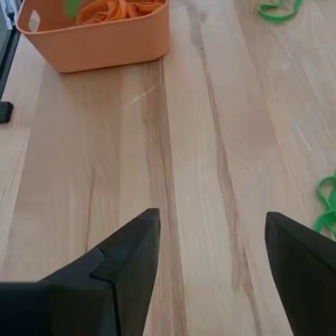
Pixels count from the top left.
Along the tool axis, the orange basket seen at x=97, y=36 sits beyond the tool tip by 0.222 m.
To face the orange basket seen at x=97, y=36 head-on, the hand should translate 0.097 m left and 0.074 m up.
